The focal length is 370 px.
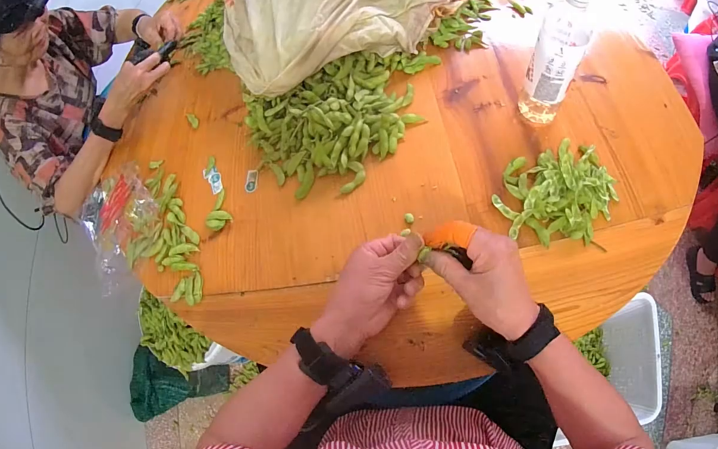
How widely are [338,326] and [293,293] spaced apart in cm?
12.1

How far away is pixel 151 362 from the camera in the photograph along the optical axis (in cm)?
94.4

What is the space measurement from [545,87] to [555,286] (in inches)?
9.82

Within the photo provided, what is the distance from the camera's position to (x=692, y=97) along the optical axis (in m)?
0.782

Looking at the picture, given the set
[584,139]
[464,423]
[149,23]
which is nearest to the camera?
[464,423]

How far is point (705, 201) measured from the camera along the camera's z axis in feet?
2.858

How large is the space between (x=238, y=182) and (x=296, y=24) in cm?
23.3

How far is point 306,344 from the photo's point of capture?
0.335 meters

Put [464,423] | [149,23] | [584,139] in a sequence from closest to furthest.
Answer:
[464,423]
[584,139]
[149,23]

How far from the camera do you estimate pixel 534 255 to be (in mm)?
401

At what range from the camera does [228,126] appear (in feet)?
1.738

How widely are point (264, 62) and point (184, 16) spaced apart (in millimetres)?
461

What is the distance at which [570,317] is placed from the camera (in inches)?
14.83

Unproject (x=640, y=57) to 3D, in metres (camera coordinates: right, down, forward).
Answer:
(0.514, -0.304, 0.474)

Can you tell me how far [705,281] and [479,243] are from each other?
1335 millimetres

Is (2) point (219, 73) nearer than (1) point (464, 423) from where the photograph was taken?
No

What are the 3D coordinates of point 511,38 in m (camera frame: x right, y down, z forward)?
(0.255, -0.317, 0.528)

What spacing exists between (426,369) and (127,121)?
0.656 meters

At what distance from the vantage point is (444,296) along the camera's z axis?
403mm

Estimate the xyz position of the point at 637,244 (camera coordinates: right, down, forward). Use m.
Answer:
(0.361, 0.036, 0.379)

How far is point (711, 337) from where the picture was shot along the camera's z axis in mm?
880

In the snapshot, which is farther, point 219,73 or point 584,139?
point 219,73
